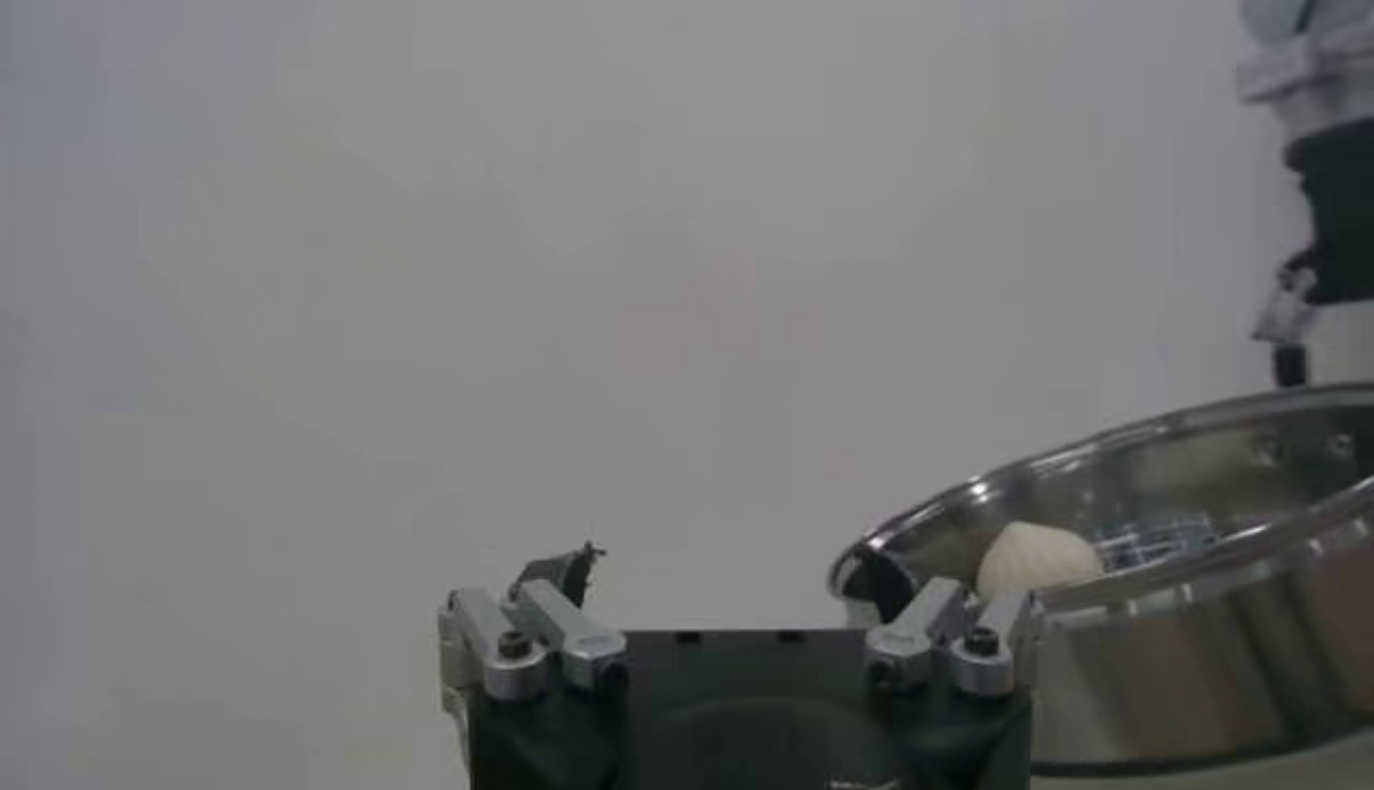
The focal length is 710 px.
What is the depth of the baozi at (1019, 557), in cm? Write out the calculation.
Physical span ≈ 6.4 cm
Opposite edges: (980, 564), (1089, 545)
Apparent span = √((1089 - 980)² + (564 - 545)²) = 111 px
Distance = focal length × physical span / apparent span = 710 × 6.4 / 111 = 40.9 cm
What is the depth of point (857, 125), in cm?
76.2
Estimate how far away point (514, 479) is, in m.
0.648
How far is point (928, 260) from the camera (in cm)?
75.6
